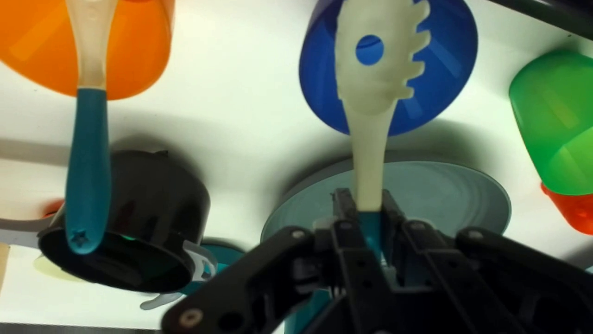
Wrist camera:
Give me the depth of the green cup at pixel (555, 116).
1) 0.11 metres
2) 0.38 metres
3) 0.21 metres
3
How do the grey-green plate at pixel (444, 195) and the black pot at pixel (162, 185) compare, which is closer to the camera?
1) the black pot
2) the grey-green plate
1
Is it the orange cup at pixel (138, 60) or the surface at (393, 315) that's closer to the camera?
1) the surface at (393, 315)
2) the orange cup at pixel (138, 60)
1
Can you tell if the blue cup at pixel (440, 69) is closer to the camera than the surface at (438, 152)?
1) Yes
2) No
1
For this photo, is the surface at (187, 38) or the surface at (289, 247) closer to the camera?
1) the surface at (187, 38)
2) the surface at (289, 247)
2
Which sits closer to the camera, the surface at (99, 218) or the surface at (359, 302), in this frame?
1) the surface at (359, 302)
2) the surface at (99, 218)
1
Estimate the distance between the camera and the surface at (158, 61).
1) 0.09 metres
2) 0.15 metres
2
